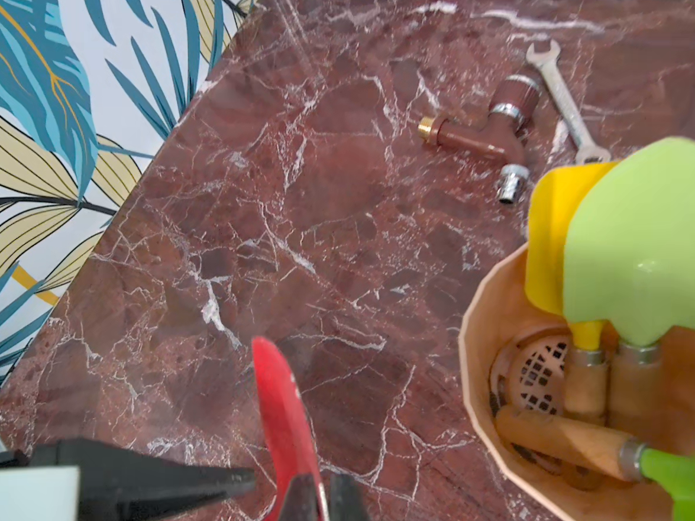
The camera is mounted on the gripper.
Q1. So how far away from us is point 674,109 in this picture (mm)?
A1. Approx. 359 mm

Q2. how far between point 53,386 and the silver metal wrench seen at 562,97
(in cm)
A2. Approx. 62.3 cm

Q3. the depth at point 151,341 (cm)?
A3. Approx. 43.3 cm

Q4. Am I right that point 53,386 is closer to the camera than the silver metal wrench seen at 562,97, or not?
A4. No

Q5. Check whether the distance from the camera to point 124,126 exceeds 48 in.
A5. No

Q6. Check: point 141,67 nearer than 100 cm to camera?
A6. Yes

